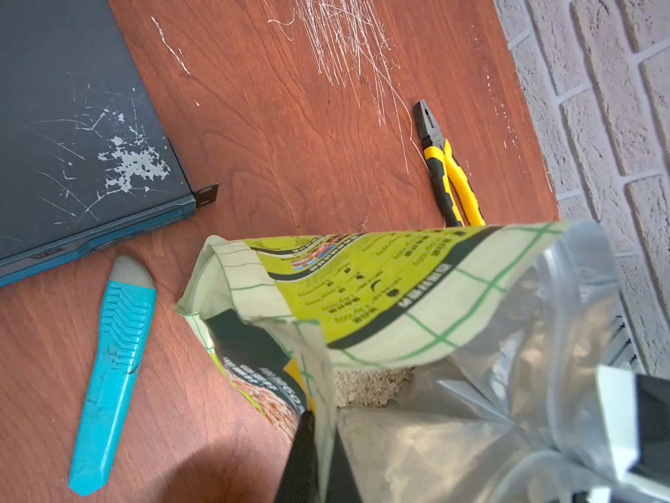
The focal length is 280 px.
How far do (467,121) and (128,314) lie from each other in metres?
0.460

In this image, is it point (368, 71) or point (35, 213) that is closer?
point (35, 213)

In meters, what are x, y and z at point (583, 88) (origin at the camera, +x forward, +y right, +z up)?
(0.463, 0.380, 0.233)

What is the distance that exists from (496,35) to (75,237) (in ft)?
2.006

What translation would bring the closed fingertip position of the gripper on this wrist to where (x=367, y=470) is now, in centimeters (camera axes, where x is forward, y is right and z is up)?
(2.3, 1.9, -3.3)

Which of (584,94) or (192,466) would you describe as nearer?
(192,466)

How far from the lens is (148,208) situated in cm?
18.9

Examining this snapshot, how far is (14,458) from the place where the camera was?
0.175m

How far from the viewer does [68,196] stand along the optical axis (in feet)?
0.561

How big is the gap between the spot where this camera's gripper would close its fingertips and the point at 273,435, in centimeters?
19.5

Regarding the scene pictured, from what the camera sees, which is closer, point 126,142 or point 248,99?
point 126,142

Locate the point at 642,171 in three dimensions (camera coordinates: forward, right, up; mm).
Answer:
(449, 453, 111)

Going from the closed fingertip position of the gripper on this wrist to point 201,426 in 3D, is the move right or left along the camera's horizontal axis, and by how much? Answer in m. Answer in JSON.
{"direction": "left", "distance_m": 0.107}

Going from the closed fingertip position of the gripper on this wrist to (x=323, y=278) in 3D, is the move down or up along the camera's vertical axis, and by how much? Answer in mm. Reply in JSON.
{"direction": "up", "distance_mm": 41}

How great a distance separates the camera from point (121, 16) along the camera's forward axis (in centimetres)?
23.5

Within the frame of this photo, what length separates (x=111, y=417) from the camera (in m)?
0.191

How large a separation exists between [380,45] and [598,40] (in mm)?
331

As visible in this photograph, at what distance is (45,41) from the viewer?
175 mm

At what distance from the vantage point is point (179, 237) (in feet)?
0.770

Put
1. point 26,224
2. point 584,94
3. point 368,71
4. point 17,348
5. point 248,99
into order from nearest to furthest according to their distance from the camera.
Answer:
point 26,224 < point 17,348 < point 248,99 < point 368,71 < point 584,94

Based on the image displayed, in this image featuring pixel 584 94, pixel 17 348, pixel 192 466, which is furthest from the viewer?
pixel 584 94

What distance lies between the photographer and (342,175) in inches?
12.36

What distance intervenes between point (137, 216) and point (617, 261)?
0.698 metres

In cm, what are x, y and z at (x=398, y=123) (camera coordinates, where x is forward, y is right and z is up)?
(35.8, 7.6, 14.8)

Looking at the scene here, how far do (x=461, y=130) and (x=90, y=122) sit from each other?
0.418 metres

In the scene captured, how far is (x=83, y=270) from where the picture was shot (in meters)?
0.203

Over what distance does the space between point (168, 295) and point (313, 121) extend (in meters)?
0.215
